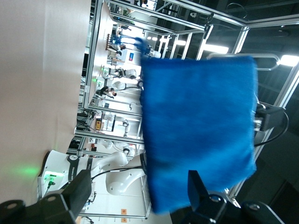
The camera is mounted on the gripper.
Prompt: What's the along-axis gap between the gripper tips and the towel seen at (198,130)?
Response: About 2.9 inches along the axis.

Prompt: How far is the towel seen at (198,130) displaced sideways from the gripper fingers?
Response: 2.8 inches right, approximately.

